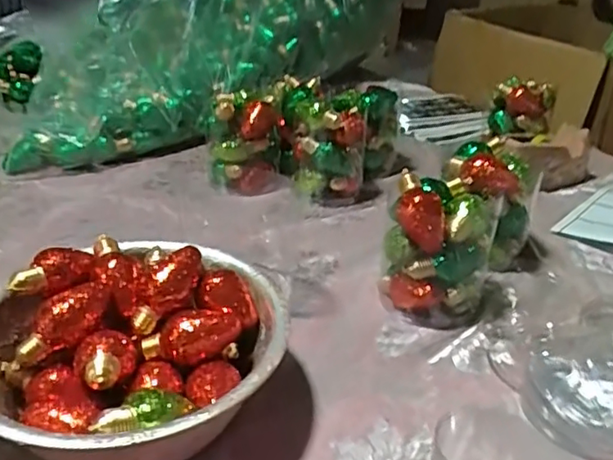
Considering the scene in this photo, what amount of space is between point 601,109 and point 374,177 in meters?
0.83

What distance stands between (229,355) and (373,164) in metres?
0.63

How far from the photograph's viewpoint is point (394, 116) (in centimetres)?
115.8

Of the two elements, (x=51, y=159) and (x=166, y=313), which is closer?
(x=166, y=313)

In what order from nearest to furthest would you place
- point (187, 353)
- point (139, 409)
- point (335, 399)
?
1. point (139, 409)
2. point (187, 353)
3. point (335, 399)

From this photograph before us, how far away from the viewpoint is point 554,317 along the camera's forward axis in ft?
2.43

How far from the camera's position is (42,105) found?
1292 millimetres

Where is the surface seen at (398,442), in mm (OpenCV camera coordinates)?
(85, 197, 544)

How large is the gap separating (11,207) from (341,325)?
0.62 m

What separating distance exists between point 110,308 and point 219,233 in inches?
11.11

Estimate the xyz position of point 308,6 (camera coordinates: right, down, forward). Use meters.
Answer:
(0.007, -0.612, 1.605)

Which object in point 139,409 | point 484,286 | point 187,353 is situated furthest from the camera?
point 484,286

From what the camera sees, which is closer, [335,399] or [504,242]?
[335,399]

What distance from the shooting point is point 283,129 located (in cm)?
108.5

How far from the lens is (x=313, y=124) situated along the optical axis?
101.8 cm

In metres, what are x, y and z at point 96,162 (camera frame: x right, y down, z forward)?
(-0.408, -0.131, 1.138)

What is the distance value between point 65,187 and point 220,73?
0.51 metres

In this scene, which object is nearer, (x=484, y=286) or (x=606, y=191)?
(x=484, y=286)

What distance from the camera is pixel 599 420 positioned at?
58.4 centimetres

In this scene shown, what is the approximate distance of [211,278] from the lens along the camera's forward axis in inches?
23.14

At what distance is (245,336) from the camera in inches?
22.66

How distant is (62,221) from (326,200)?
1.400 feet

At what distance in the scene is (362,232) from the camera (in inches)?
35.75
